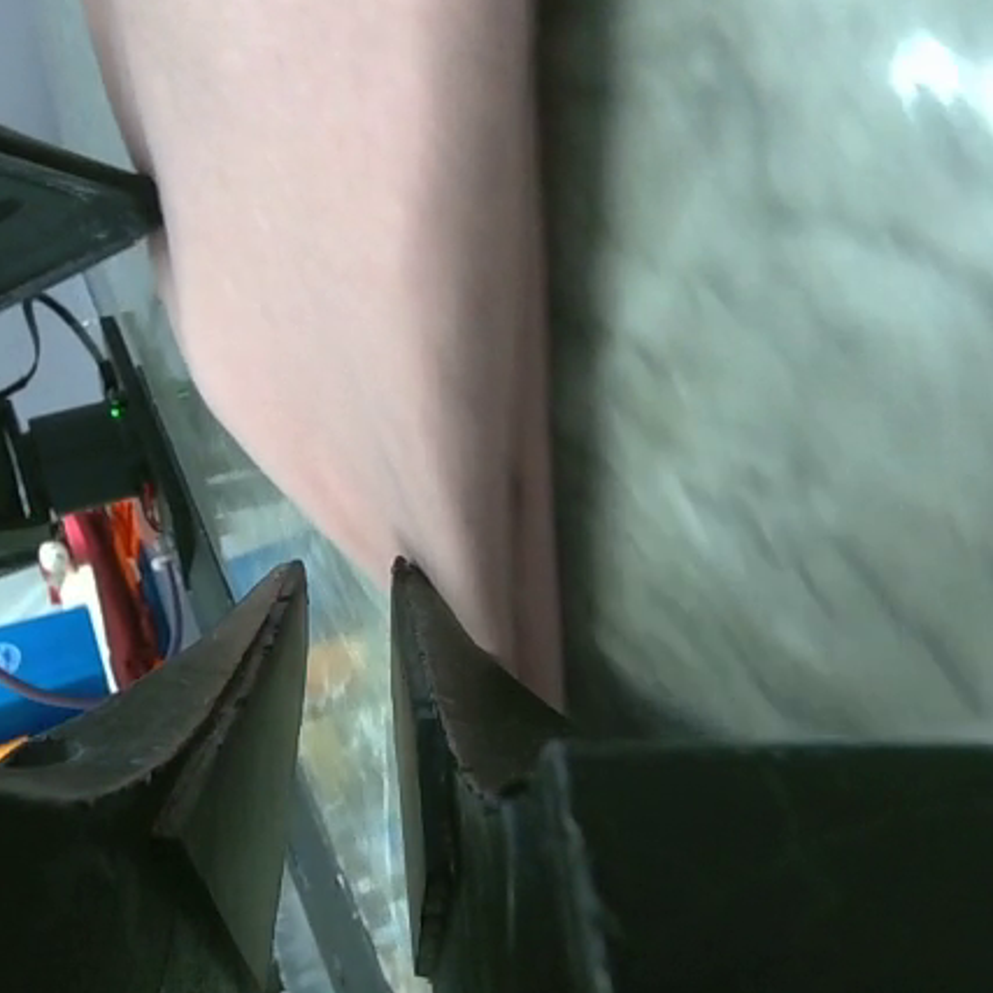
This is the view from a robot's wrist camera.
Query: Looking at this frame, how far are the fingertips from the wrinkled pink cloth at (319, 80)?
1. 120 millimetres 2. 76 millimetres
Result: 2
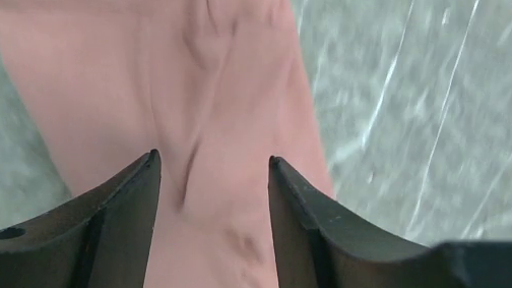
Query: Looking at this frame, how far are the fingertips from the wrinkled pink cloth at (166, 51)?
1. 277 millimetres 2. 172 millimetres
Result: 2
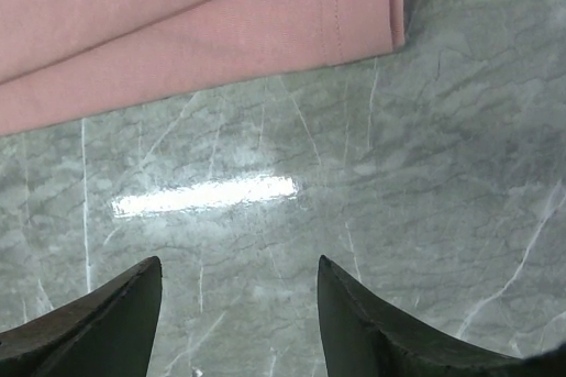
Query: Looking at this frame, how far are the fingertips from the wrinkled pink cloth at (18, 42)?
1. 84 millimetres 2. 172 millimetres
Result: 2
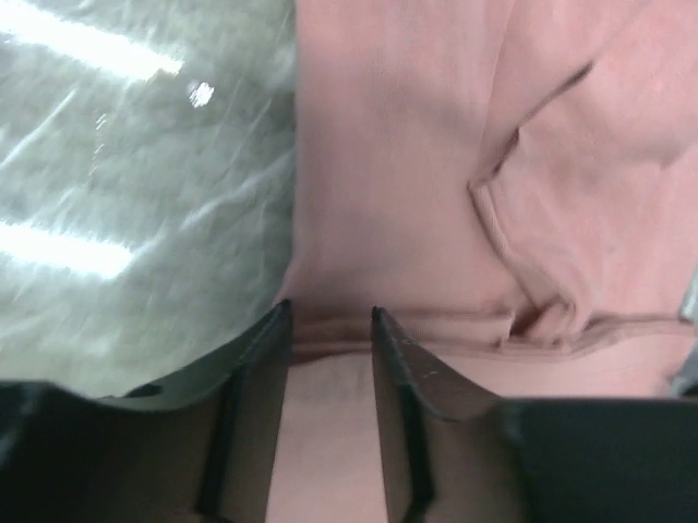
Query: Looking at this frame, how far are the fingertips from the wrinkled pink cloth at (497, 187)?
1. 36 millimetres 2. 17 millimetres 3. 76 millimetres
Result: 3
